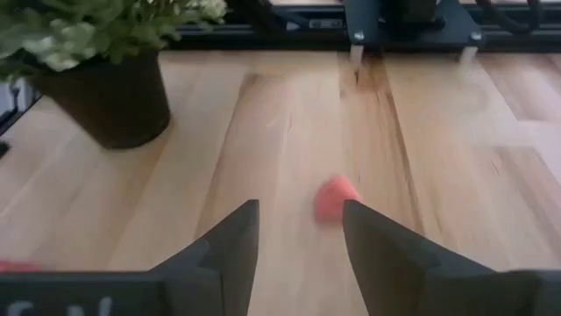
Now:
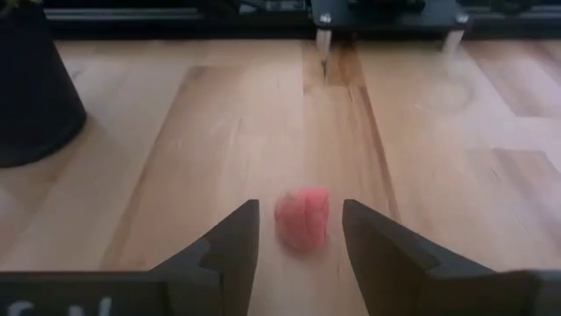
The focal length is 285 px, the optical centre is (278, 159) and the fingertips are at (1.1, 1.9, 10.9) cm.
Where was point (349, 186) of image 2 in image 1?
[376, 174]
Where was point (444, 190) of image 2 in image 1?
[454, 179]
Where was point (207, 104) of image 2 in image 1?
[263, 105]
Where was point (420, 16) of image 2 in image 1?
[440, 33]
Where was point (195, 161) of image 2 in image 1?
[257, 151]
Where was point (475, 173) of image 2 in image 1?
[480, 165]
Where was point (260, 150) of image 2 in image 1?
[307, 144]
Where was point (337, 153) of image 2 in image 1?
[368, 147]
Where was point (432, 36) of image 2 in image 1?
[451, 50]
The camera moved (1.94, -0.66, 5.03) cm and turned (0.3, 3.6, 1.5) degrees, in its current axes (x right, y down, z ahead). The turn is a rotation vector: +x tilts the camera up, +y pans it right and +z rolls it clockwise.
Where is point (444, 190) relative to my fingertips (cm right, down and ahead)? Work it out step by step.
Same point in image 1: (454, 179)
Lens distortion: small, but the point shifts too little to triangulate reliably
Estimated depth: about 14.8 cm
Right of the camera = (x - centre x) * depth / focal length = (444 - 278) * 14.8 / 285 = 8.6 cm
Down from the camera = (y - centre y) * depth / focal length = (190 - 159) * 14.8 / 285 = 1.6 cm
From the fingertips = (right, down, depth) - fingertips = (8.6, 1.6, 14.8) - (1.1, 1.9, 10.9) = (7.5, -0.3, 3.9) cm
Between the fingers? no
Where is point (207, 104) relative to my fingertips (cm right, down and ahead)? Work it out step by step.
Same point in image 1: (263, 105)
Lens distortion: small
Without the rotation = (263, 105) rotated by (-0.3, -3.6, -1.5) degrees = (244, 107)
Disparity in x = 244 - 207 = 37 px
Pixels from centre = 244 - 278 = -34 px
Depth = (focal length * move right - pixels from centre * move ahead) / disparity = (285 * 1.94 - (-34) * 5.03) / 37 = (552.9 - (-171.02)) / 37 = 723.92 / 37 = 19.6 cm
Right of the camera = (x - centre x) * depth / focal length = (207 - 278) * 19.6 / 285 = -4.9 cm
Down from the camera = (y - centre y) * depth / focal length = (104 - 159) * 19.6 / 285 = -3.8 cm
From the fingertips = (right, down, depth) - fingertips = (-4.9, -3.8, 19.6) - (1.1, 1.9, 10.9) = (-6.0, -5.7, 8.7) cm
Between the fingers? no
